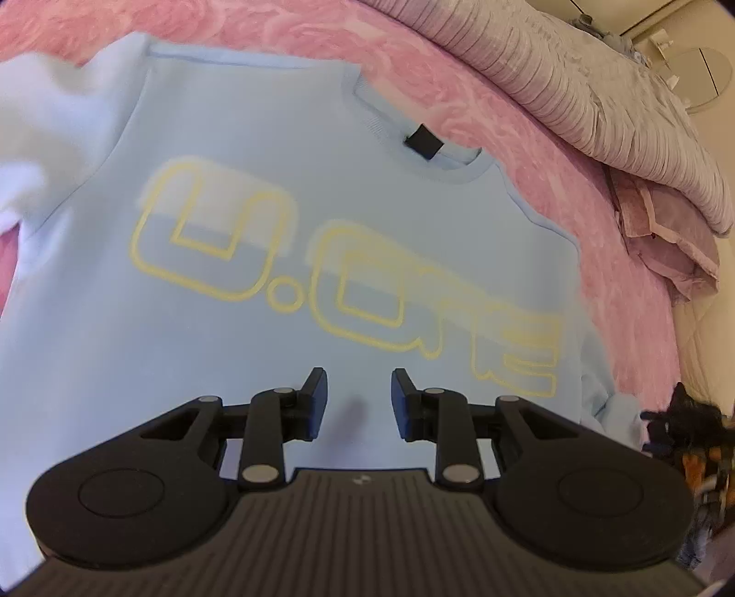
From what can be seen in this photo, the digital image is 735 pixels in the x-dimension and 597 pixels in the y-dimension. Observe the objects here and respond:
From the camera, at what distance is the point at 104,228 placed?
161mm

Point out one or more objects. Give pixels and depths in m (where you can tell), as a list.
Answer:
- grey ribbed quilt (596, 91): 0.448 m
- pink rose-patterned blanket (528, 152): 0.418 m
- mauve pillow (664, 238)
- light blue sweatshirt (228, 348): 0.178 m

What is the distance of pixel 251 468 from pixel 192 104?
0.839 ft

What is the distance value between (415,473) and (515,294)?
11.63 inches

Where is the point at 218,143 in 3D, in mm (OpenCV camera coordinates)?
(-101, -109, 214)

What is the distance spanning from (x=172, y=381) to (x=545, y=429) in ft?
0.546

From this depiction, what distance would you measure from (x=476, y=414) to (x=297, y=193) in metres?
0.195

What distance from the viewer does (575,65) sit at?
17.89 inches

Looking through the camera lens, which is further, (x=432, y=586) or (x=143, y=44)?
(x=143, y=44)

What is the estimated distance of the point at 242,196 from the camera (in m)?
0.215

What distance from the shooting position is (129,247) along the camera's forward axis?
166 millimetres

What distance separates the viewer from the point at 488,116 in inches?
15.46

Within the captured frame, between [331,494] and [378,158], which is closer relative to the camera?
[331,494]

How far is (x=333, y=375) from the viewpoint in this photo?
0.204 metres

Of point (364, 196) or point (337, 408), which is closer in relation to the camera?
point (337, 408)

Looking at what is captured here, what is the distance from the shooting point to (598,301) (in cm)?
41.8

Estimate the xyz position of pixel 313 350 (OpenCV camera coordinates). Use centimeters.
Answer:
(-2.8, 3.2, 20.4)

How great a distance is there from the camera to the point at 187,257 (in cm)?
18.4
